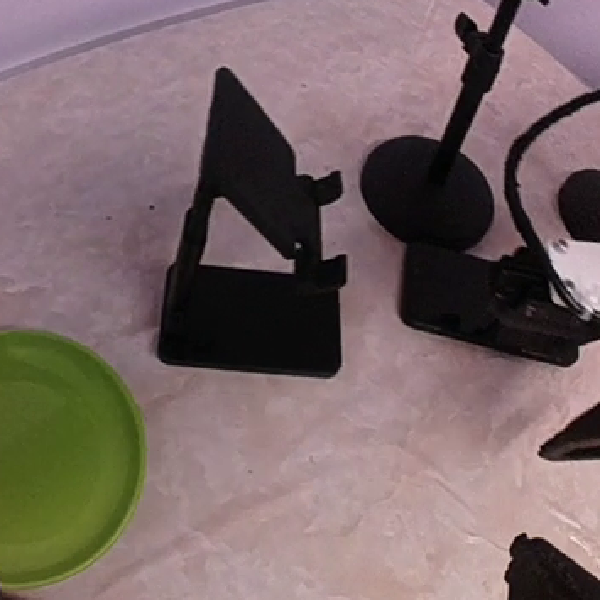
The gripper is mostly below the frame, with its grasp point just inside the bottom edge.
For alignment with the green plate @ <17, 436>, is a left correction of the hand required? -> yep
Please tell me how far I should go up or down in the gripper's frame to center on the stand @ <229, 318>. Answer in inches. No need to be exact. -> down by 4 in
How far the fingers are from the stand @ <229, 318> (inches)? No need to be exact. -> 11 in
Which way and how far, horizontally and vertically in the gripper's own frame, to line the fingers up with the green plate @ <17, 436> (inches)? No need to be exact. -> left by 5 in; down by 5 in
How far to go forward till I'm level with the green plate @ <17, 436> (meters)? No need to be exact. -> 0.19 m
